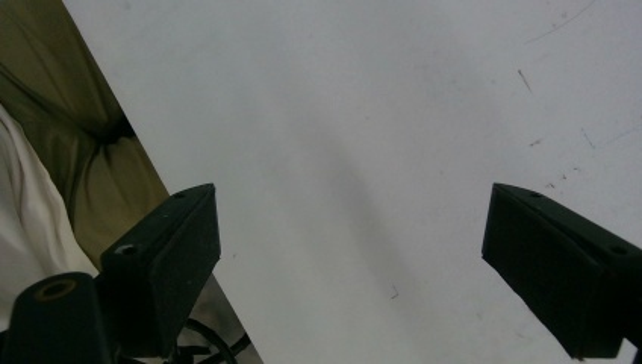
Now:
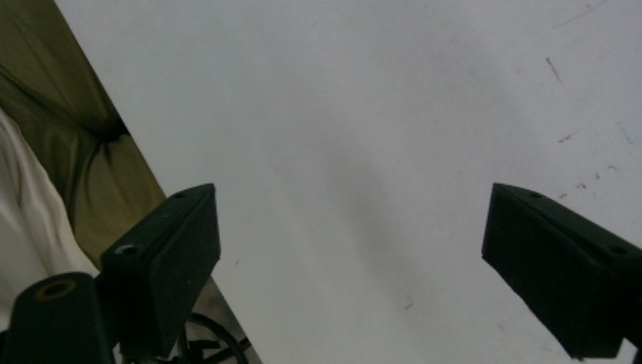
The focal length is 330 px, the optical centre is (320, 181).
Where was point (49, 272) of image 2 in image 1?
[48, 272]
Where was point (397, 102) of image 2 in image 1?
[385, 108]
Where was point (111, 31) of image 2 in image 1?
[120, 38]
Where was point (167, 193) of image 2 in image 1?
[170, 193]
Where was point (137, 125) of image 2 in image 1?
[142, 126]
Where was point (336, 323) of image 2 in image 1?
[328, 313]
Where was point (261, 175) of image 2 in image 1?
[259, 174]
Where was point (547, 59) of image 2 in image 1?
[519, 72]
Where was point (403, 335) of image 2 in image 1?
[390, 324]
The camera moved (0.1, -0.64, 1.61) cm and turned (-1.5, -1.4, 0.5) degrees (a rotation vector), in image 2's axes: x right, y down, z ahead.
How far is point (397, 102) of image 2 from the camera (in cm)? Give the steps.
Same point in image 1: (385, 108)
Lens distortion: small
With the camera's turn undone = (385, 108) rotated by (1.5, 1.4, -0.5) degrees = (393, 98)
Disparity in x = 393 − 397 = -4 px, too small to triangulate
Depth ≈ 19.4 cm
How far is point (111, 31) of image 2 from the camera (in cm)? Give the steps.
Same point in image 1: (120, 38)
Lens distortion: small
With the camera's turn undone = (120, 38) rotated by (1.5, 1.4, -0.5) degrees = (127, 32)
Disparity in x = 127 − 111 = 16 px
Pixels from centre = 127 − 320 = -193 px
Depth = (focal length × move right − pixels from centre × move ahead) / disparity = (330 × 0.1 − (-193) × 1.61) / 16 = (33 − (-310.73)) / 16 = 343.73 / 16 = 21.5 cm
